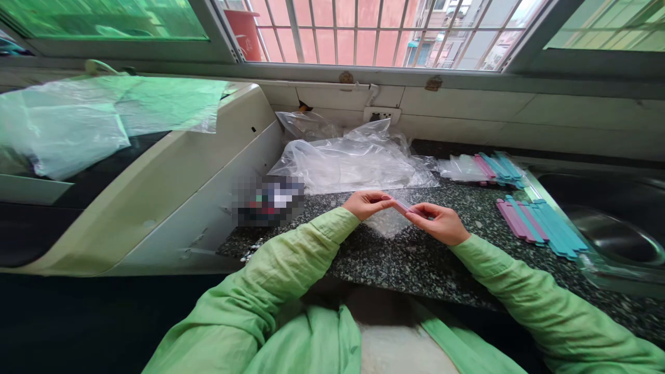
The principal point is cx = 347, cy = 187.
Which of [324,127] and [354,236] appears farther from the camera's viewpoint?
[324,127]

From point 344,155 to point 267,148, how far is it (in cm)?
24.3

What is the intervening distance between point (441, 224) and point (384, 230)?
115 mm

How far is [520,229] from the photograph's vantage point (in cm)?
34.3

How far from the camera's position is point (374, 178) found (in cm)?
44.9

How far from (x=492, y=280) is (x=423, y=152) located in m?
0.455

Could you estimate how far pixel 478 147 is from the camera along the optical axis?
59.0 centimetres

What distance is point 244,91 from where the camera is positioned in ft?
1.247

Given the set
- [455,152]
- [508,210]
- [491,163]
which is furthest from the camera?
[455,152]

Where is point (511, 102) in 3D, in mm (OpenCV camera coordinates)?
(446, -307, 445)

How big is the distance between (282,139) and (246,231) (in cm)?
40.0

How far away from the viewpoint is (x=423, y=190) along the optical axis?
431mm

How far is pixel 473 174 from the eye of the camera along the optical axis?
0.434 meters

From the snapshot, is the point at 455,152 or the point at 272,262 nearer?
the point at 272,262

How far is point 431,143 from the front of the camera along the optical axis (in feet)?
1.982

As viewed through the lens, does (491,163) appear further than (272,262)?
Yes

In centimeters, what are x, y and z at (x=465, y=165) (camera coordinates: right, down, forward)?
(32.5, -7.8, 45.1)

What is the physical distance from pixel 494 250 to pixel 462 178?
0.264 meters

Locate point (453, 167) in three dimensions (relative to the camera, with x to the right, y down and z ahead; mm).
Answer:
(294, -71, 453)

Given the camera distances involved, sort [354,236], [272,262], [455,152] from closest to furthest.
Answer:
1. [272,262]
2. [354,236]
3. [455,152]

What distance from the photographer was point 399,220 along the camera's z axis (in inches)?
14.31

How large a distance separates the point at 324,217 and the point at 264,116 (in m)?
0.424

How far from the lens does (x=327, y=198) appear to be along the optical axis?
41.0 centimetres
